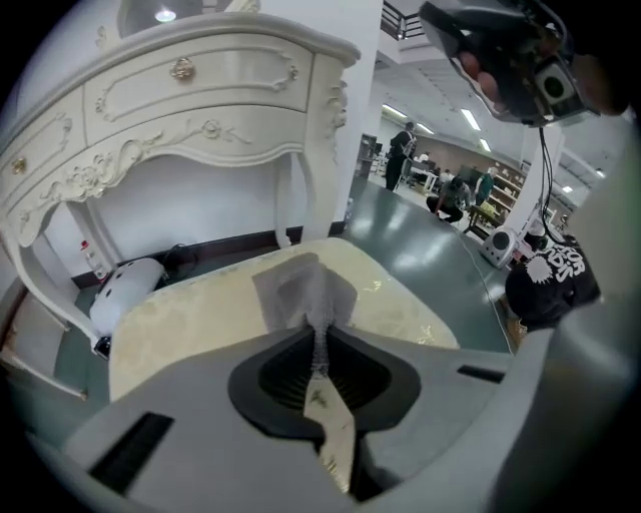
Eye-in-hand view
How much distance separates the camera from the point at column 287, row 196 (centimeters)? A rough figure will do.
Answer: About 65 centimeters.
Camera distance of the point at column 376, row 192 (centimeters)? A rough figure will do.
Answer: About 213 centimeters.
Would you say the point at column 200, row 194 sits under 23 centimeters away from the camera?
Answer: No.
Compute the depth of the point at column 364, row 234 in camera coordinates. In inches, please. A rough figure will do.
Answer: About 43 inches.
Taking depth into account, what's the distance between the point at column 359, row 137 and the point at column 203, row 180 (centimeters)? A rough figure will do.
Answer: About 76 centimeters.
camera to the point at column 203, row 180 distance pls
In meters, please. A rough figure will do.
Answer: About 0.49 meters.
